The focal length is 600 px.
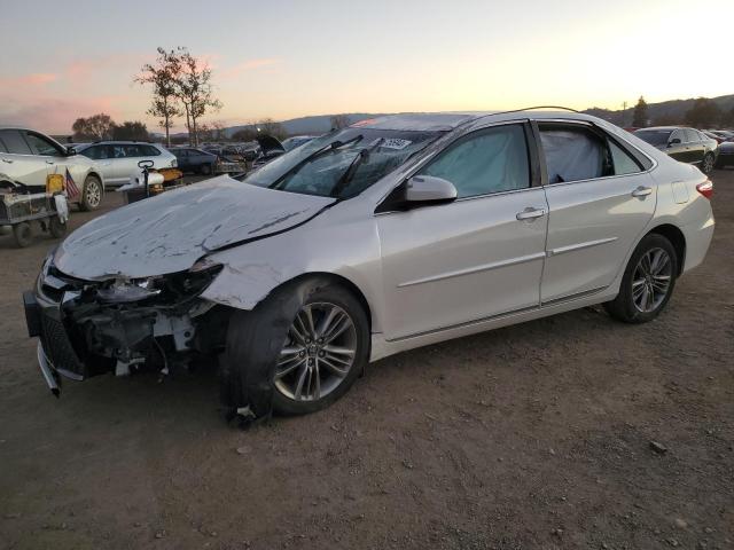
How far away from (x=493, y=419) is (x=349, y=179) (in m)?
1.65

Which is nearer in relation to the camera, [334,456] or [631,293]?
[334,456]

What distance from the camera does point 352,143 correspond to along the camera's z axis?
13.6 feet

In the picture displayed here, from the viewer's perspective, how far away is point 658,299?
192 inches

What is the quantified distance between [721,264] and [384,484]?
583 cm

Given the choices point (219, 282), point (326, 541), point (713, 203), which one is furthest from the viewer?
point (713, 203)

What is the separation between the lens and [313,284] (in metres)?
3.17

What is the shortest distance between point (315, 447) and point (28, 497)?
132 cm

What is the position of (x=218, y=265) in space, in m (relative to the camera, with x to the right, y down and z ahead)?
(-0.75, -0.05, 3.01)

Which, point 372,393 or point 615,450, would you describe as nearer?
point 615,450

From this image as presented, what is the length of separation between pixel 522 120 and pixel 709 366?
2089 mm

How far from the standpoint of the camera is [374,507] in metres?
2.61

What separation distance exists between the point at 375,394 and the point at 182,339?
1193 millimetres

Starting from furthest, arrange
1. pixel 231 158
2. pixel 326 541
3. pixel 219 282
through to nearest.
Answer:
pixel 231 158 > pixel 219 282 > pixel 326 541

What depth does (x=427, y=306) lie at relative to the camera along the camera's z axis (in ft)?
11.7

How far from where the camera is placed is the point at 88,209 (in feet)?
41.2

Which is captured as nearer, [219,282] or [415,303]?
[219,282]

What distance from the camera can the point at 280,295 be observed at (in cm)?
309

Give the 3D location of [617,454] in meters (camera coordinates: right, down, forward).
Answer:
(1.26, 0.90, 3.02)

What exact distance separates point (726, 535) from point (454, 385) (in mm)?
1662

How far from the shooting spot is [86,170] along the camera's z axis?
12070mm

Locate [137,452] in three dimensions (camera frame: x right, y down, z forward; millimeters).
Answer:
(-1169, 900, 3043)

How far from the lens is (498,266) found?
3775mm
